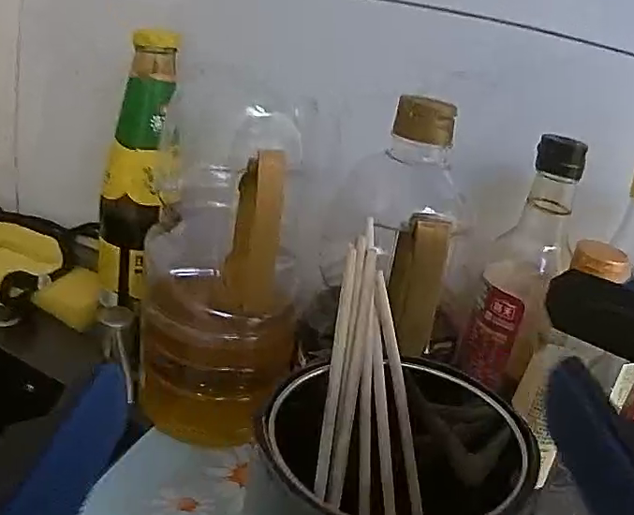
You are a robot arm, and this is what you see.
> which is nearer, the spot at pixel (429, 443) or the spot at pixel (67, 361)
spot at pixel (429, 443)
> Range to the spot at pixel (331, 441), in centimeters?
24.1
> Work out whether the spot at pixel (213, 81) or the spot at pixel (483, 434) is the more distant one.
spot at pixel (213, 81)
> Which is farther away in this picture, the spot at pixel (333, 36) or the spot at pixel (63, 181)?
spot at pixel (63, 181)
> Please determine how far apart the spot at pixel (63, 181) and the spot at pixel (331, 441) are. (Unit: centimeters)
43.4
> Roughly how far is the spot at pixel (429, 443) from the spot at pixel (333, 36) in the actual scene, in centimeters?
29.4
